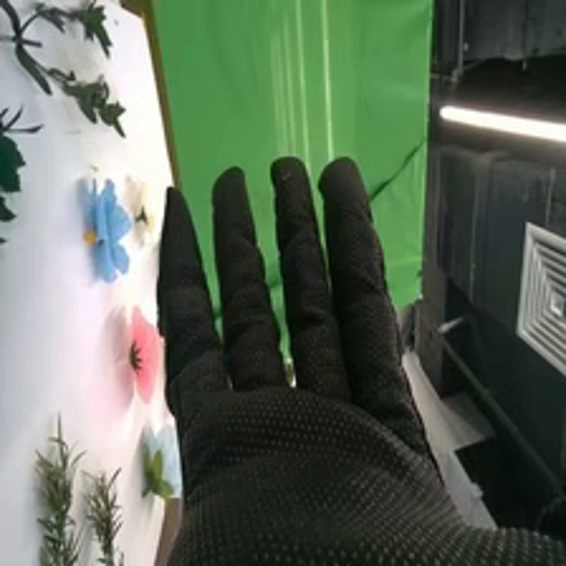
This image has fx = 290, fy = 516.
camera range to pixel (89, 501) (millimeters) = 217
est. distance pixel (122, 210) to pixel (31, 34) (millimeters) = 103
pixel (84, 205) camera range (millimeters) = 250
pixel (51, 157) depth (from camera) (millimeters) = 218
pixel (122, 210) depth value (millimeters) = 290
